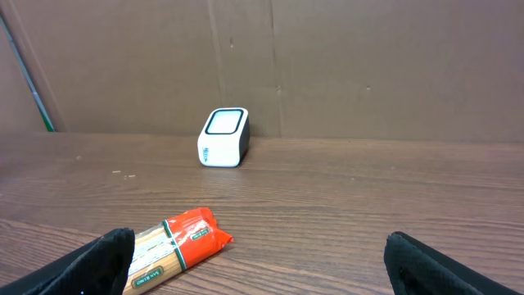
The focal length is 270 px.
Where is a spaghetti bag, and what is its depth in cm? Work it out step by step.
Position in the image: (186, 238)
Opposite edges: (156, 226), (180, 271)
Size in pixels = sqrt((180 - 156)^2 + (271 - 226)^2) = 51 px
Real size: about 6.4 cm
Depth = focal length * real size / size in pixels = 270 * 6.4 / 51 = 33.9 cm
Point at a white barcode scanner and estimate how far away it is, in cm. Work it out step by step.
Position in the image: (224, 134)
Opposite edges: (199, 137), (249, 137)
Size in pixels = 249 - 199 = 50 px
Real size: about 10.6 cm
Depth = focal length * real size / size in pixels = 270 * 10.6 / 50 = 57.2 cm
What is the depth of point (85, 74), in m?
0.794
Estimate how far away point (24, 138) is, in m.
0.865
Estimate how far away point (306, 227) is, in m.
0.365
